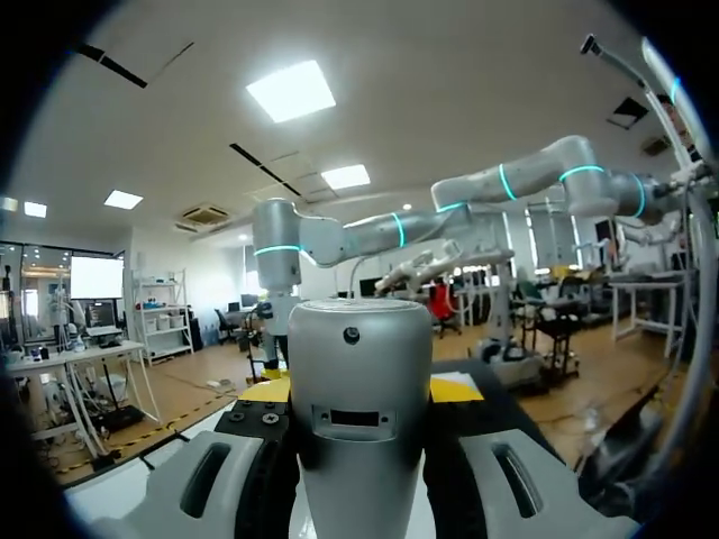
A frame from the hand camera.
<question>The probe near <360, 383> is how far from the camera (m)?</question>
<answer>approx. 0.067m</answer>
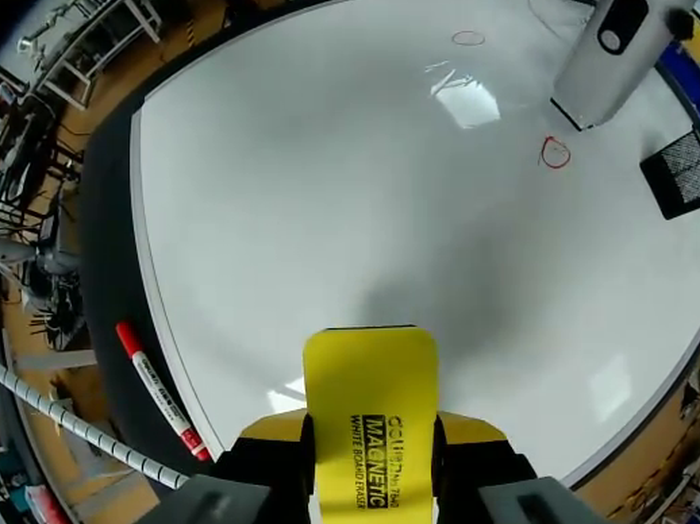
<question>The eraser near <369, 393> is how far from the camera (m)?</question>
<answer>approx. 0.087m</answer>
